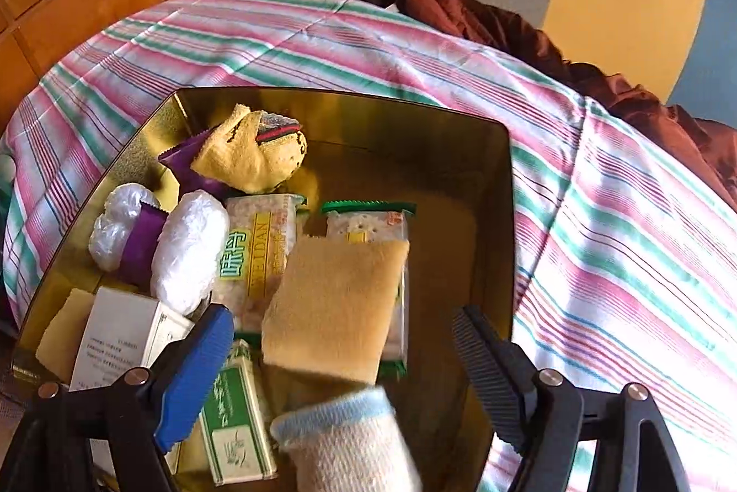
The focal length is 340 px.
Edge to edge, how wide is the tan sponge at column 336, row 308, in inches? roughly 2.1 in
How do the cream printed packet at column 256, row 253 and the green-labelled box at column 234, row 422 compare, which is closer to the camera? the green-labelled box
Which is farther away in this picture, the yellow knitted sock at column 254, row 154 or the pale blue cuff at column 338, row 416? the yellow knitted sock
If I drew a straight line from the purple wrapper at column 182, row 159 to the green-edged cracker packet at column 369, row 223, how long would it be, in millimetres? roughly 151 mm
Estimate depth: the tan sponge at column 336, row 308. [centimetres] roughly 14.3 cm
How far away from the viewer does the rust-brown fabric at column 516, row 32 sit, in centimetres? roughly 38.6 cm
